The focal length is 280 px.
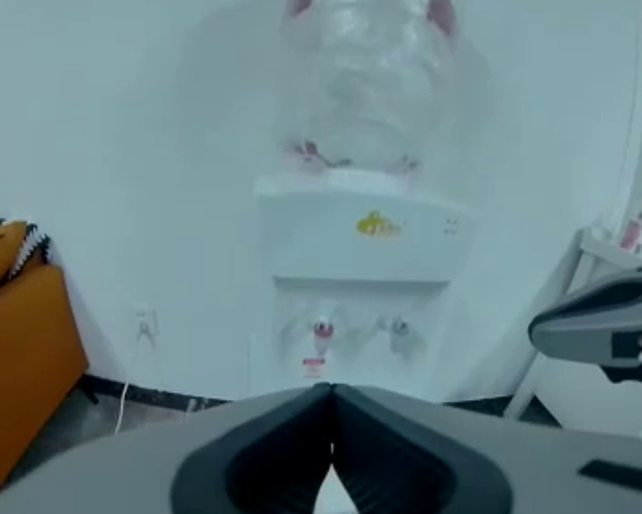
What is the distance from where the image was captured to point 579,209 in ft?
2.246

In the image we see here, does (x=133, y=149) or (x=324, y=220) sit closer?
(x=324, y=220)

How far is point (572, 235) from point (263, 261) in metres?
0.957

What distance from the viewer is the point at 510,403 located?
946 mm

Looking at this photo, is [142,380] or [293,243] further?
[142,380]

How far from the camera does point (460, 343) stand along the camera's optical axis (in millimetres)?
826

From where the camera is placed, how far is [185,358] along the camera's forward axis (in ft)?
2.576

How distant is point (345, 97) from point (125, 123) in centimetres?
54.4

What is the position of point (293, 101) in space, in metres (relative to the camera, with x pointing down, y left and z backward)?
(-0.209, 0.038, -0.346)

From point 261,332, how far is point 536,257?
2.724 feet

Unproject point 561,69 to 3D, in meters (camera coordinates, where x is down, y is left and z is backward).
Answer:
(-0.508, -0.659, -0.532)

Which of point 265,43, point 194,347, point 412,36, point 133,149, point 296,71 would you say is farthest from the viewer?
point 194,347

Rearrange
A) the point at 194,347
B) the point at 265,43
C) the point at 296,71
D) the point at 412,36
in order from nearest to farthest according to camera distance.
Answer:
the point at 412,36 < the point at 296,71 < the point at 265,43 < the point at 194,347

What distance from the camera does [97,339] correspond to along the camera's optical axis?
0.750 metres

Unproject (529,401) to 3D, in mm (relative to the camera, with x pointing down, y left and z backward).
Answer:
(576, -815, -888)

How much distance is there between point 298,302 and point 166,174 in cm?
47.4

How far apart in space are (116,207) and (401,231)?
67.5cm

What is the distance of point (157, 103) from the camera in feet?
1.724

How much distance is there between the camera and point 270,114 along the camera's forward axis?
1.826 ft

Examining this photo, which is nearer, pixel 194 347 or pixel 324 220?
pixel 324 220

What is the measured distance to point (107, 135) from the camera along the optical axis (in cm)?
53.9

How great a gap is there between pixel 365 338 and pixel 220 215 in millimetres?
431

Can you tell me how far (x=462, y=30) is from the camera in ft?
1.647
